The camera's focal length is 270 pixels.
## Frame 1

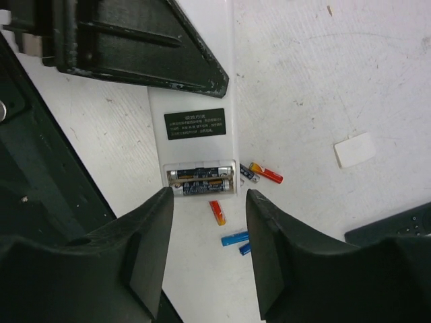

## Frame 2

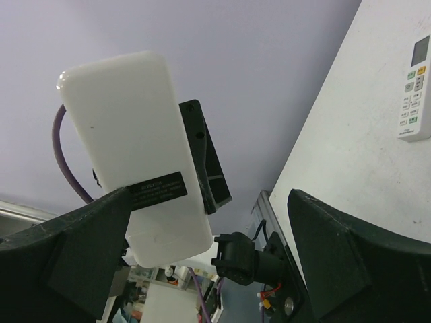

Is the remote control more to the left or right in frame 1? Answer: right
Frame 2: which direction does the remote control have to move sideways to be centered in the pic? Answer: left
